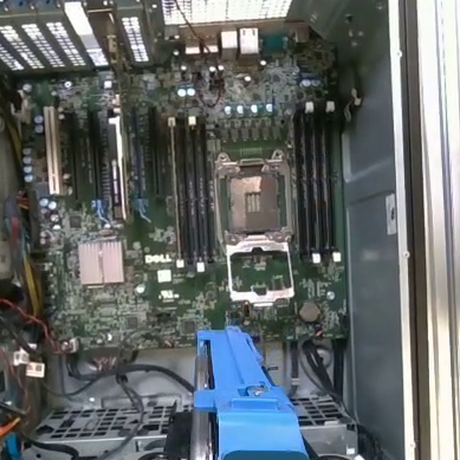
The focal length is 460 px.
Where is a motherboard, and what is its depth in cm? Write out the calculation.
Pixel: (183, 180)
Endpoints: (33, 203), (340, 186)
Apparent size = √((340 - 33)² + (203 - 186)²) = 307 px
True size ≈ 31.2 cm
Distance = focal length × true size / apparent size = 460 × 31.2 / 307 = 46.7 cm
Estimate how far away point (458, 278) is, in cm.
50.0
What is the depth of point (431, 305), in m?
0.50
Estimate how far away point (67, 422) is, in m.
0.46
